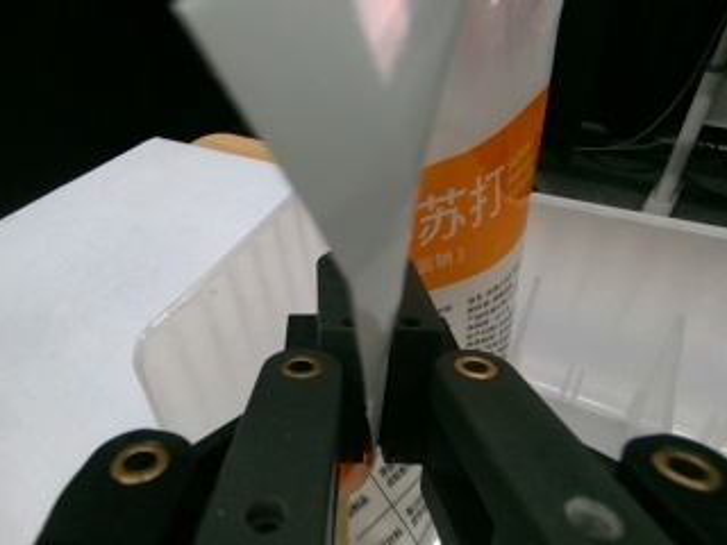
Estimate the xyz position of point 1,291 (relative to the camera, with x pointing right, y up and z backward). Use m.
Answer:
(-0.241, -0.013, -0.306)

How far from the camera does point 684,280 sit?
181 millimetres

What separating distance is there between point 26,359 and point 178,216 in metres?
0.147

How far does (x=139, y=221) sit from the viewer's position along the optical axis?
1.190 ft

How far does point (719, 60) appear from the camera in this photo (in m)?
1.231

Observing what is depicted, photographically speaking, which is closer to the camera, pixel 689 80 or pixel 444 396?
pixel 444 396

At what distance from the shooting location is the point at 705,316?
0.184m

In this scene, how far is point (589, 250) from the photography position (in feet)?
0.629

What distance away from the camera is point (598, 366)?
21.2 cm

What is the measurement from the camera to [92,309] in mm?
287

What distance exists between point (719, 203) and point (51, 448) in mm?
1772

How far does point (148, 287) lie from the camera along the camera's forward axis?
30.2 cm

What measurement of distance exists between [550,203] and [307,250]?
0.316 feet

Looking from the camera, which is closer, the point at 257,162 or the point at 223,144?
the point at 257,162

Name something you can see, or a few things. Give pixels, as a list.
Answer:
- flat white-and-orange printed packet (473, 194)

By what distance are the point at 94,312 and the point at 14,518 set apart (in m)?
0.125

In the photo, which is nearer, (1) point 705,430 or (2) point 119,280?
(1) point 705,430

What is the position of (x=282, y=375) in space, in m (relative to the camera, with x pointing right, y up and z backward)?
(-0.012, -0.015, -0.071)
